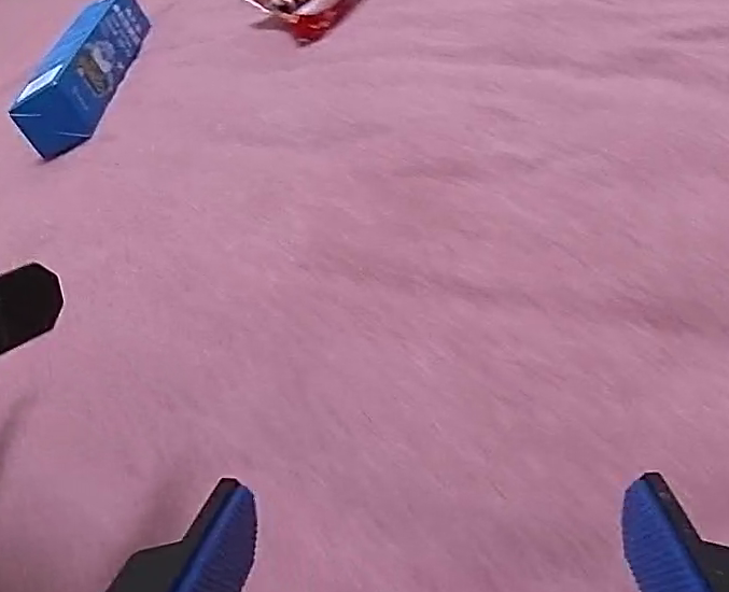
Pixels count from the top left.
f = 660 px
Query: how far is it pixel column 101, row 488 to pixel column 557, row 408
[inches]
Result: ~5.9 inches.
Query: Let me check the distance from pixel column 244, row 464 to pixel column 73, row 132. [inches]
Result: ~11.8 inches.
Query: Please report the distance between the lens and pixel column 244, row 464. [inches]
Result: ~7.6 inches.
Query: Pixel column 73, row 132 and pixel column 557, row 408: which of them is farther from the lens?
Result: Pixel column 73, row 132.
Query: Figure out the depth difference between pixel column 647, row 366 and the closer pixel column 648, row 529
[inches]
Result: ~2.7 inches.
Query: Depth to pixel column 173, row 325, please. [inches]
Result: ~9.6 inches.
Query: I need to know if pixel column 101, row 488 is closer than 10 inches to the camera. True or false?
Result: True.
